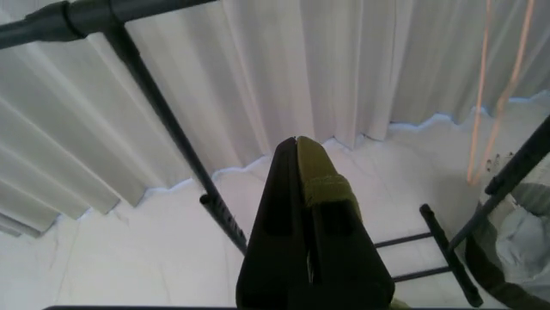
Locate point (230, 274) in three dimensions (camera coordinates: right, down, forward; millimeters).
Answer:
(-190, 511, 1191)

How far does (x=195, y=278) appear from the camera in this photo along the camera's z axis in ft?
3.95

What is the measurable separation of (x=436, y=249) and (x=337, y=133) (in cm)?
68.5

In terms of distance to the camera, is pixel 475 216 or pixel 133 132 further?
pixel 133 132

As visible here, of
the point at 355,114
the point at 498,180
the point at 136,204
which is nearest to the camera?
the point at 498,180

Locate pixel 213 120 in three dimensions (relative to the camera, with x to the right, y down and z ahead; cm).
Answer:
(-26.9, -15.6, 121.9)

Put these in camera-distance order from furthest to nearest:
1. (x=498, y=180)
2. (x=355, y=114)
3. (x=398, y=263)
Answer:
(x=355, y=114) > (x=398, y=263) > (x=498, y=180)

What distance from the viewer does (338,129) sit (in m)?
1.44

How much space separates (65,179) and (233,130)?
2.620 feet

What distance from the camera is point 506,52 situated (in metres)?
1.22

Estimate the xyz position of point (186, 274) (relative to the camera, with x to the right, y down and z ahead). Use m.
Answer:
(-0.389, 0.525, 1.219)

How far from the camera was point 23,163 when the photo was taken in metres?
1.12

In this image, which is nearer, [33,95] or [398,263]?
[33,95]

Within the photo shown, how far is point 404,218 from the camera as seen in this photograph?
4.019ft

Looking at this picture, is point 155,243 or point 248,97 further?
point 155,243

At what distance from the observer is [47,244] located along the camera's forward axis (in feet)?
4.63

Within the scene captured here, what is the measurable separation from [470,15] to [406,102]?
0.44 m

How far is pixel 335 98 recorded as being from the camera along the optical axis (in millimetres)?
1275

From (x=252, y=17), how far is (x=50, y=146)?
954 mm

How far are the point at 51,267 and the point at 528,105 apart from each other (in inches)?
102.32

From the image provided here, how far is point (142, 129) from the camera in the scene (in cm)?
117.8

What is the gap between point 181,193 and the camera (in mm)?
1480

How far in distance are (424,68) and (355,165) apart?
21.45 inches
